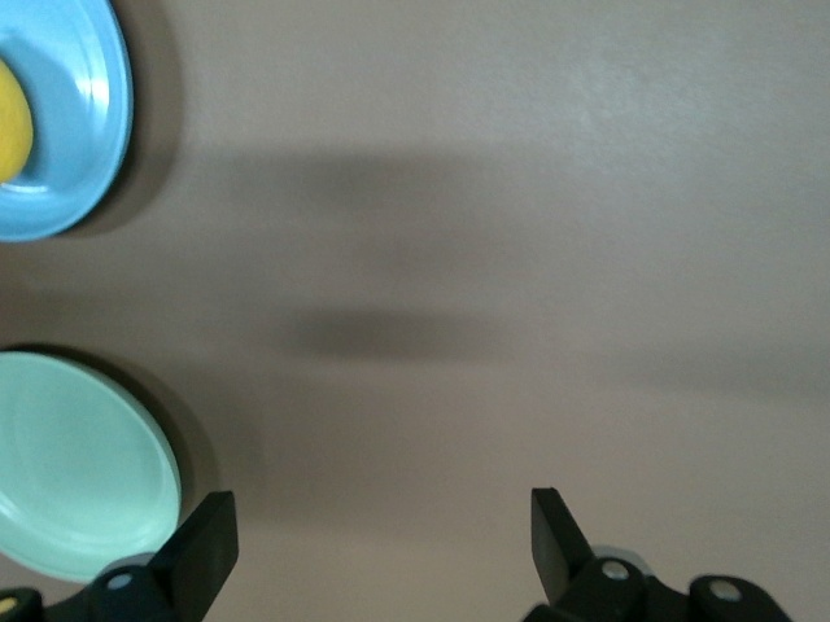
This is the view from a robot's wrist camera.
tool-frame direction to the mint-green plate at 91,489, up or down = down
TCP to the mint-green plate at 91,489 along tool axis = 9 inches
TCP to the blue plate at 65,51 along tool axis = 6 inches
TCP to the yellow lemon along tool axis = 6 inches
